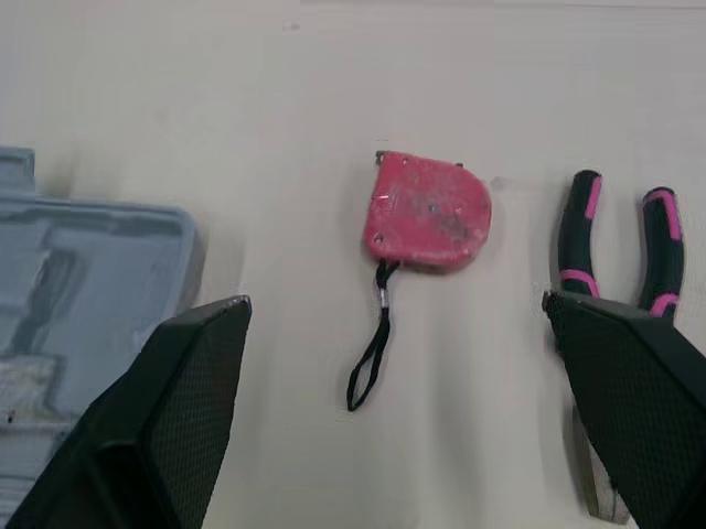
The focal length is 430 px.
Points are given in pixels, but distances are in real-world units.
### So how far is the spot at pixel 79,146 from the spot at pixel 300,255?
Approximately 14.4 centimetres

### Camera distance of the spot at pixel 79,146?
Approximately 23.8 centimetres

### Tell me the distance from the viewpoint to the spot at pixel 25,362.
Approximately 18.0 centimetres

### camera-to-spot at pixel 373,479 minus camera-to-spot at pixel 685,504?
Approximately 10.9 centimetres

### what is distance of the spot at pixel 475,327 to the camera
Approximately 19.9 centimetres

### Distance of the spot at pixel 300,255 from the lens?
Approximately 21.2 centimetres

### Find the distance between the spot at pixel 85,309 and the spot at pixel 373,479.
Approximately 14.4 centimetres

